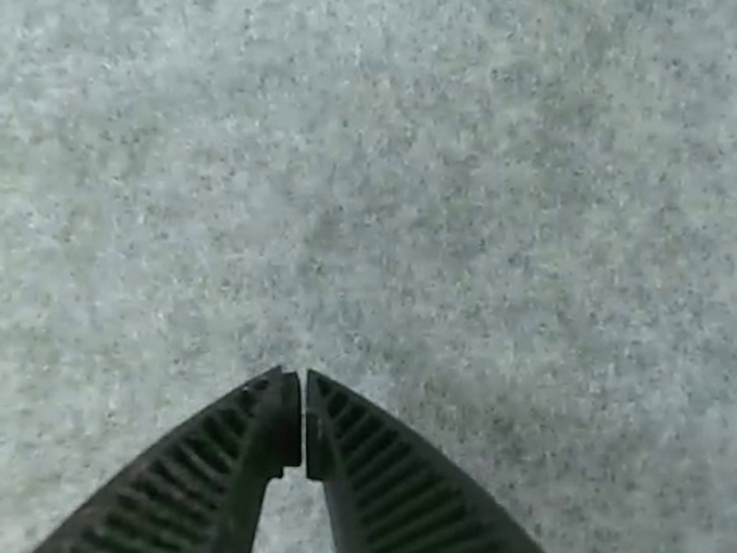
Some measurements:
Give me the depth of the grey mat at (550, 121).
[1] 49.4 cm
[2] 27.6 cm
[3] 88.4 cm
[4] 15.4 cm
4
Give the depth of point (675, 110) relative to the camera.
[1] 28.4 cm
[2] 15.6 cm
[3] 8.5 cm
2
Need depth of point (337, 301) from the camera.
[1] 21.6 cm
[2] 7.2 cm
[3] 10.3 cm
[4] 14.9 cm
4
Point (298, 525) is how far from the camera?
[1] 3.8 cm
[2] 7.4 cm
[3] 2.0 cm
[4] 14.5 cm
4
what is distance of point (125, 340) to the camera
[1] 1.8 cm
[2] 7.2 cm
[3] 14.6 cm
[4] 3.6 cm
3
